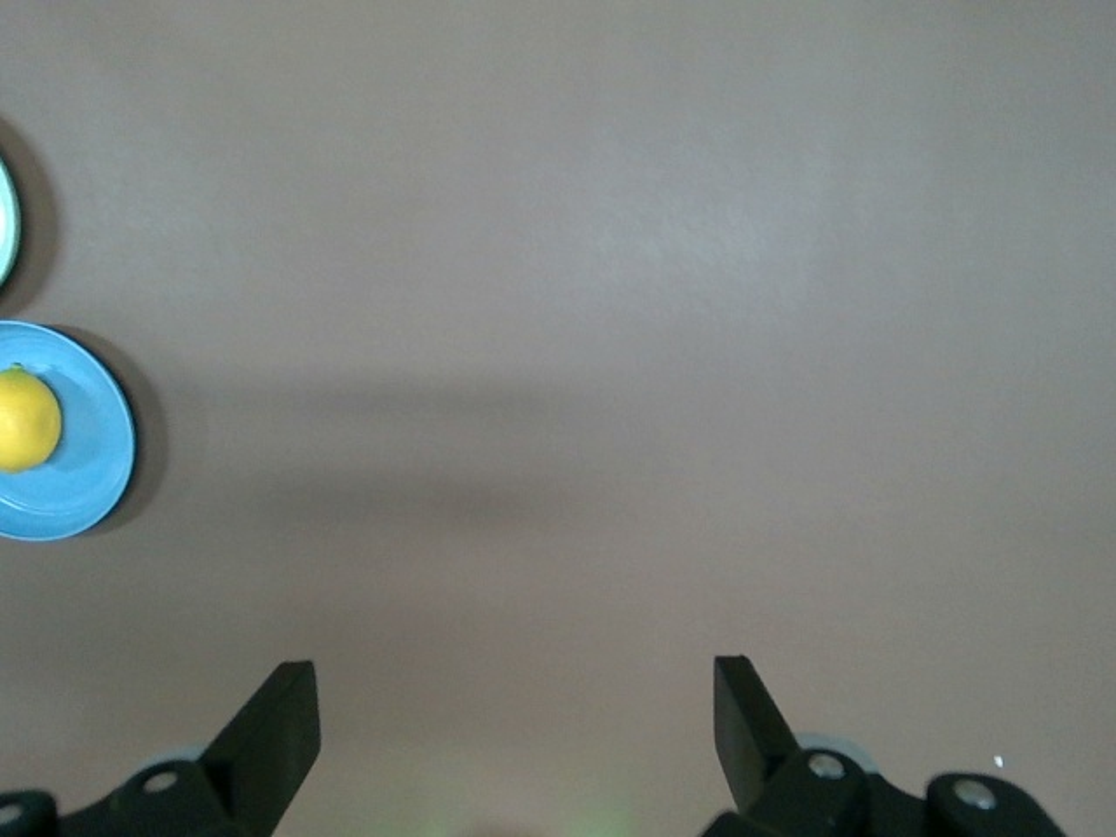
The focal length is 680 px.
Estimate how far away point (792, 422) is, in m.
0.59
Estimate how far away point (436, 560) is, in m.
0.62
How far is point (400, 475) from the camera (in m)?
0.61
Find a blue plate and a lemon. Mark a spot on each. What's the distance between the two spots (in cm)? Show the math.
Blue plate: pixel (53, 501), depth ≈ 61.7 cm
Lemon: pixel (28, 405), depth ≈ 55.8 cm
Difference in the image plane ≈ 9.1 cm
Depth difference = 61.7 - 55.8 = 5.9 cm
Distance = √(difference in the image plane² + depth difference²) = √(9.1² + 5.9²) = 10.8 cm
